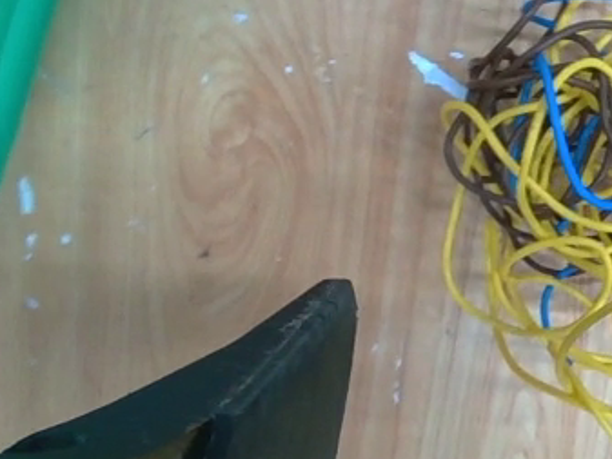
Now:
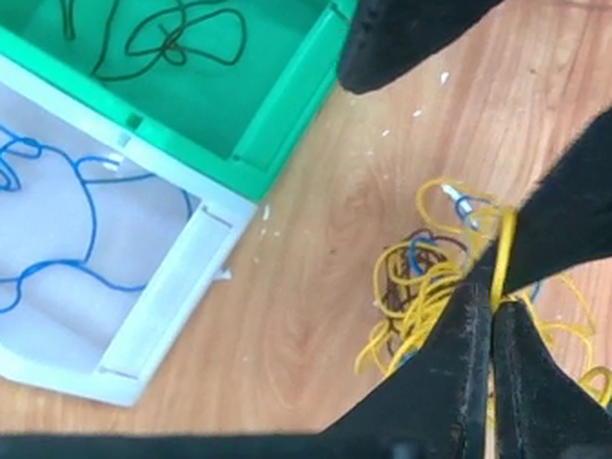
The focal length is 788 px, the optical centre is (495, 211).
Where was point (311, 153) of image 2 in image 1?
[95, 37]
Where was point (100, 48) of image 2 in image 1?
out of view
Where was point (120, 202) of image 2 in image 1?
out of view
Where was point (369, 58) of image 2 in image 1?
moved
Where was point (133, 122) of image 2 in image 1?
out of view
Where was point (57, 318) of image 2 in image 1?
out of view
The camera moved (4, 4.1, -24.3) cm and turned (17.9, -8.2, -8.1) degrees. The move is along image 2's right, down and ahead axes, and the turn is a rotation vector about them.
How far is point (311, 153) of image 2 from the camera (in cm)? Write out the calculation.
In image 1: (95, 37)
Lens distortion: small
With the camera's turn undone = (95, 37) rotated by (-17.9, 8.2, 8.1) degrees = (246, 246)
Shift in y = 246 − 153 = 93 px
Pixels from centre = 246 − 211 = 35 px
Depth = (focal length × move down − pixels from centre × move ahead) / shift = (788 × 4.1 − 35 × (-24.3)) / 93 = (3230.8 − (-850.5)) / 93 = 4081.3 / 93 = 43.9 cm
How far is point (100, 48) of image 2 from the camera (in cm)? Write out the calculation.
In image 1: out of view, so can't triangulate
Depth ≈ 43.2 cm
